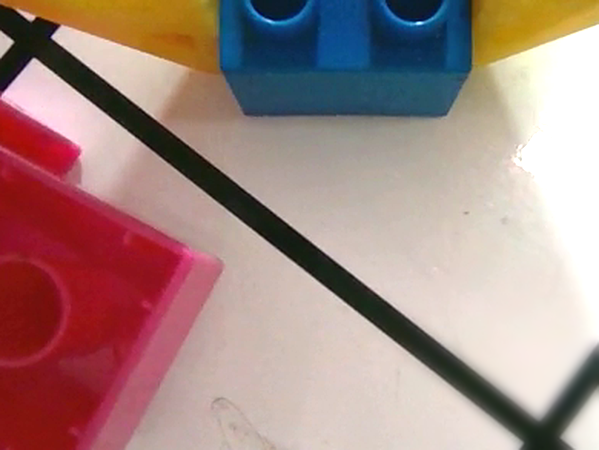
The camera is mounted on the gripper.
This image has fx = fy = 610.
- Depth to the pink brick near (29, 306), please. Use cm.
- 7.7 cm
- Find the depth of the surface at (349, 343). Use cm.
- 9.1 cm
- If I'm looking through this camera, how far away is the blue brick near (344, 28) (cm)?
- 7.5 cm
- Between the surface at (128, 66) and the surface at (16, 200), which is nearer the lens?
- the surface at (16, 200)
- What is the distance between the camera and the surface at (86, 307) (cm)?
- 7.3 cm
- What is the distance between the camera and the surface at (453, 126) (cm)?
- 9.4 cm
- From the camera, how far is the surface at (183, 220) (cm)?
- 9.4 cm
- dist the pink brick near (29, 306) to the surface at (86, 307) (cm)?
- 0.9 cm
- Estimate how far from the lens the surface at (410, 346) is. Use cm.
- 9.0 cm
